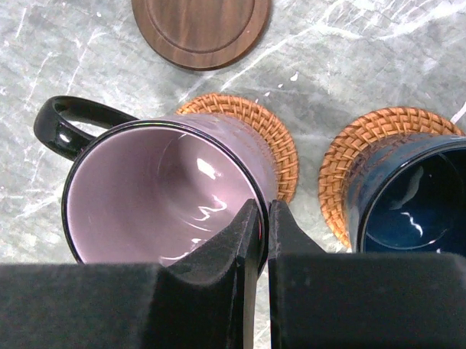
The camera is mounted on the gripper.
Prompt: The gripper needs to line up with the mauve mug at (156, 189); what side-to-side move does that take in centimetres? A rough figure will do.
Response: 6 cm left

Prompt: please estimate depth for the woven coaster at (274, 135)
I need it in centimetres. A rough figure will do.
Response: 22 cm

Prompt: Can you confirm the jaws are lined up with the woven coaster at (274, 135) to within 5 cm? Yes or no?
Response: Yes

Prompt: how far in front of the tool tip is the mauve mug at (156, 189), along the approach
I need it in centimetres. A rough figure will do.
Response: 3 cm

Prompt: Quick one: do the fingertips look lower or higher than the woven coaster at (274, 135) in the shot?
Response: Lower

